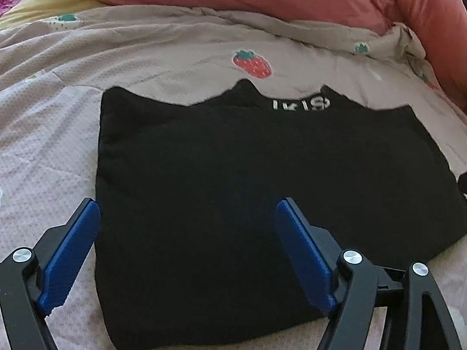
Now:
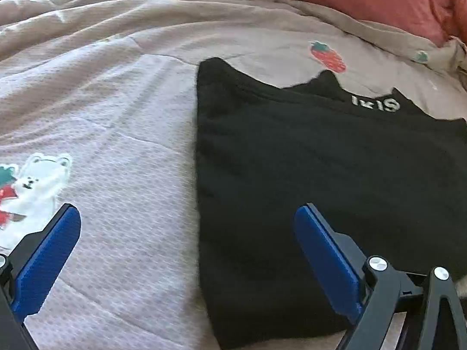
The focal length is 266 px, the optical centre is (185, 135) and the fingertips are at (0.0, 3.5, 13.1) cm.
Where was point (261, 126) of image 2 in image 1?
[161, 146]
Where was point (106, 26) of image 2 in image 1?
[32, 63]
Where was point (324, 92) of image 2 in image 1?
[239, 101]
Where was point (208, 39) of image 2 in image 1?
[127, 63]
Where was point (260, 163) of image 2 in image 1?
[156, 183]
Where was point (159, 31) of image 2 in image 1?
[79, 62]
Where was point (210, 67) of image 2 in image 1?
[110, 96]
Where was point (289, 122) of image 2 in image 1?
[192, 138]
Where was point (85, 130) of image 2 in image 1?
[12, 164]
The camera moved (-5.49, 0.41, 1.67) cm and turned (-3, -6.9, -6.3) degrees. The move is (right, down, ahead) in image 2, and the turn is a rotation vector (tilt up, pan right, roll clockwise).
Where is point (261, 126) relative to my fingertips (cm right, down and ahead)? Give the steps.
Same point in image 1: (161, 146)
Lens distortion: small
Corrected for the turn = (161, 146) rotated by (3, 6.9, 6.3) degrees = (193, 131)
Disparity in x = 193 - 261 = -68 px
Pixels from centre = 193 - 185 = 8 px
Depth = (focal length · move right - pixels from centre · move ahead) / disparity = (266 · (-5.49) - 8 · 1.67) / (-68) = (-1460.34 - 13.36) / (-68) = -1473.7 / (-68) = 21.7 cm
Right of the camera = (x - centre x) · depth / focal length = (261 - 185) · 21.7 / 266 = 6.2 cm
Down from the camera = (y - centre y) · depth / focal length = (126 - 135) · 21.7 / 266 = -0.7 cm
Offset = (right, down, depth) - fingertips = (6.2, -0.7, 21.7) - (0.0, 3.5, 13.1) = (6.2, -4.2, 8.6) cm
Between the fingers? no
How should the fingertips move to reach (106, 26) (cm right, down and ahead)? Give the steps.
Same point in image 1: (32, 63)
Lens distortion: too large to triangulate
Estimated depth ≈ 30.3 cm
Right of the camera ≈ -9.9 cm
Down from the camera ≈ -13.6 cm
Offset = (right, down, depth) - fingertips = (-9.9, -13.6, 30.3) - (0.0, 3.5, 13.1) = (-9.9, -17.1, 17.2) cm
Between the fingers? no
